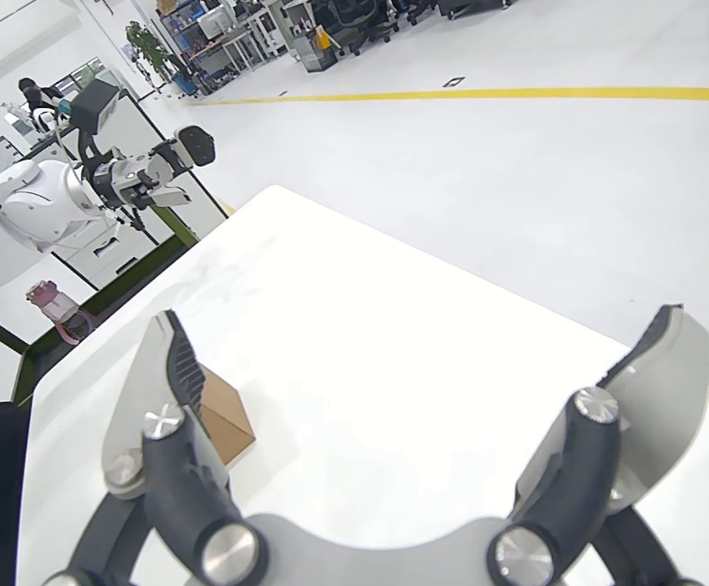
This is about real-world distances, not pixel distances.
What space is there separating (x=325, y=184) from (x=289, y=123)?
58.69 inches

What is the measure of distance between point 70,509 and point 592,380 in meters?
0.581

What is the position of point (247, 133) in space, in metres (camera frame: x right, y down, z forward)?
(-1.022, -1.510, 3.713)

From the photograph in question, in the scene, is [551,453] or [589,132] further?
[589,132]

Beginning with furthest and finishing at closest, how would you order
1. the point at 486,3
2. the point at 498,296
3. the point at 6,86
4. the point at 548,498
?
the point at 6,86 → the point at 486,3 → the point at 498,296 → the point at 548,498

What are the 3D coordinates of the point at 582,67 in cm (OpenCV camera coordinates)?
(117.9, -118.5, 183.9)

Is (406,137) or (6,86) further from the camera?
(6,86)

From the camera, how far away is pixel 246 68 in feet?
17.078

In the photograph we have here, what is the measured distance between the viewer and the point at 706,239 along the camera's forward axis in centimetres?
92.0

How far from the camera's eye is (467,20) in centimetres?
327.4

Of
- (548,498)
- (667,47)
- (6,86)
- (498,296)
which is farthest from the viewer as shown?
(6,86)

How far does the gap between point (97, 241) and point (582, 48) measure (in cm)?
265.3

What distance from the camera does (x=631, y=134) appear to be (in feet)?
4.377

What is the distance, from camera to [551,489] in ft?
0.211

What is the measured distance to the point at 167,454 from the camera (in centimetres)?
7.8

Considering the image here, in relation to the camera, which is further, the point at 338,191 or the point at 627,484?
the point at 338,191

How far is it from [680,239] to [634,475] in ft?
4.061

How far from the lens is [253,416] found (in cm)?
42.6

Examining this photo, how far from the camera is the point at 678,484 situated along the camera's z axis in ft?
0.667

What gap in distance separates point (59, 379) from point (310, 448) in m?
0.572

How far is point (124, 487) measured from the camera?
8.1 centimetres

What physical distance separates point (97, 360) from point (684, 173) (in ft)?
5.294

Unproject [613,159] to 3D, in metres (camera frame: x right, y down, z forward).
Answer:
(0.938, -0.493, 1.293)
